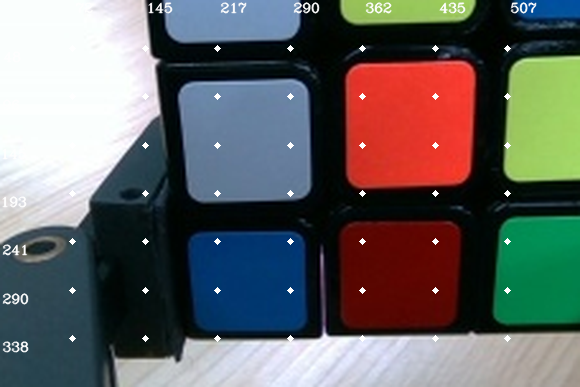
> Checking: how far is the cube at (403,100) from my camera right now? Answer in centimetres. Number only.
7.2
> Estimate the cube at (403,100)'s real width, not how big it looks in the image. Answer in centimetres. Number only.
1.7
